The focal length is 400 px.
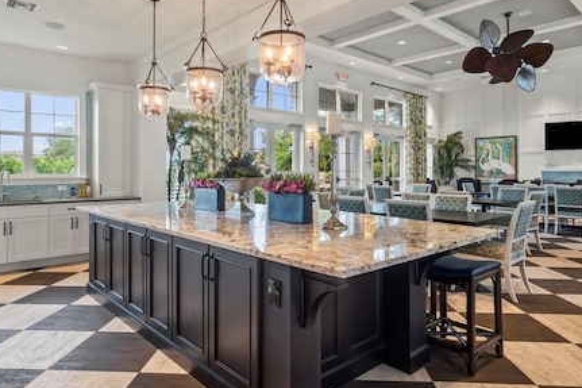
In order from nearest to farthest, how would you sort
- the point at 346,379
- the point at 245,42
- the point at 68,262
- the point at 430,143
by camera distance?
the point at 346,379
the point at 245,42
the point at 68,262
the point at 430,143

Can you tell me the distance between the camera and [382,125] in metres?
10.8

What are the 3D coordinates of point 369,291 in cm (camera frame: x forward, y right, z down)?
(257, 49, 60)

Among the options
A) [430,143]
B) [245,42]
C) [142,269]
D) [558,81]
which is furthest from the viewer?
[430,143]

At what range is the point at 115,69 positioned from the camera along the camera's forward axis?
638cm

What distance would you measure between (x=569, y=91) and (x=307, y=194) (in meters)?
10.7

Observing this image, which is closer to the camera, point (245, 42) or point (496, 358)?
point (496, 358)

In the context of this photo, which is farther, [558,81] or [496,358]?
[558,81]

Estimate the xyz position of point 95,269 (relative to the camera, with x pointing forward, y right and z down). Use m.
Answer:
(4.06, -1.97, 0.75)

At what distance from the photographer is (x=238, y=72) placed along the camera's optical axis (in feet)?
23.8

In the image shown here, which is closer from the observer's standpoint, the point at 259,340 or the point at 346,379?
the point at 259,340

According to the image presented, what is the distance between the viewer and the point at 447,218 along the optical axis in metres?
4.23

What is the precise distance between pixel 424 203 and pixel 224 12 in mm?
2938

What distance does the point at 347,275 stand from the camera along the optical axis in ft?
5.06

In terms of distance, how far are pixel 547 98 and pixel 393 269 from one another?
1068 centimetres

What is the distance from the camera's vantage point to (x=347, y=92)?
9.91m

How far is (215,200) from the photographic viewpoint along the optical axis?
3596mm

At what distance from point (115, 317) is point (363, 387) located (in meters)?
2.27

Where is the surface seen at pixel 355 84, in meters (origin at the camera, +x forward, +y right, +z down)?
(9.89, 1.60, -2.73)

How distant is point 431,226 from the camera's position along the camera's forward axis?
8.67 ft

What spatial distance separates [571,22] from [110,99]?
770cm

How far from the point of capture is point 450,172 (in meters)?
12.4

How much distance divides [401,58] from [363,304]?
7.85 metres
